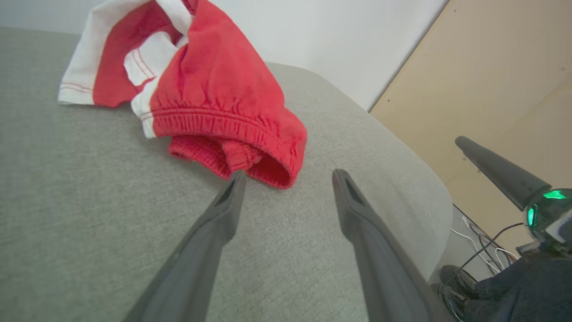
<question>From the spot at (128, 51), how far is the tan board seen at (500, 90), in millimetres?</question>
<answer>1376 millimetres</answer>
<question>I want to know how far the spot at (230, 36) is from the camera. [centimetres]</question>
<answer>17.5 centimetres</answer>
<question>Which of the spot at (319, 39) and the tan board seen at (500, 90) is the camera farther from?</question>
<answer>the tan board seen at (500, 90)</answer>
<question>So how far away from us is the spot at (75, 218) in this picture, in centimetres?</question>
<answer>11.9 centimetres</answer>
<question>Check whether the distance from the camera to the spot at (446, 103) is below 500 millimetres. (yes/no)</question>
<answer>no</answer>
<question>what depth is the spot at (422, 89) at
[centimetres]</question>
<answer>123.3 centimetres</answer>
